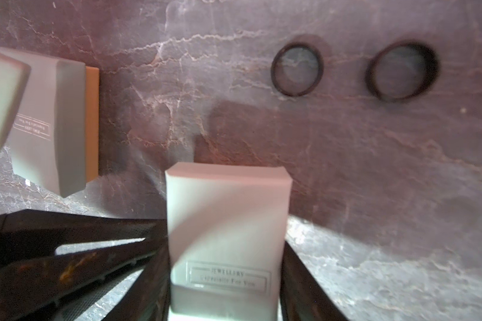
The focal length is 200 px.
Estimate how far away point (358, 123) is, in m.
0.10
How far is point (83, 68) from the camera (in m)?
0.12
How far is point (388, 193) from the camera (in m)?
0.10
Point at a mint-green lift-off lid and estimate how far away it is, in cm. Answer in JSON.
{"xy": [227, 213], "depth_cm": 8.0}
